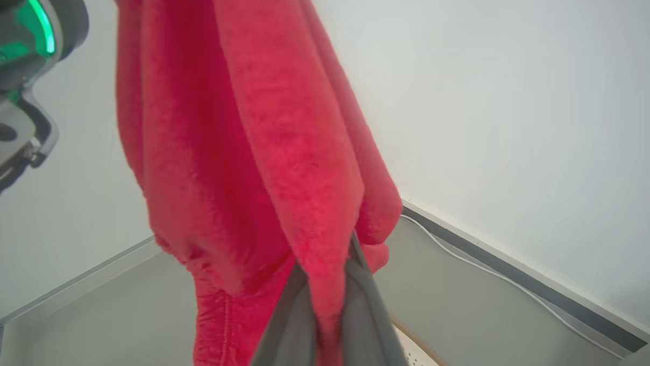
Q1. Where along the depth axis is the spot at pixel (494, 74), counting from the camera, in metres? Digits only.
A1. 0.499

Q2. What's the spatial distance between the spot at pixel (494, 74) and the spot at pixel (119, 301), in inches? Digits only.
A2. 35.2

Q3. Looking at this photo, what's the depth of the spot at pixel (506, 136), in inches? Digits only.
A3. 20.6

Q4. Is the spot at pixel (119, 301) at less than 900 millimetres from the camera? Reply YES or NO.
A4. YES

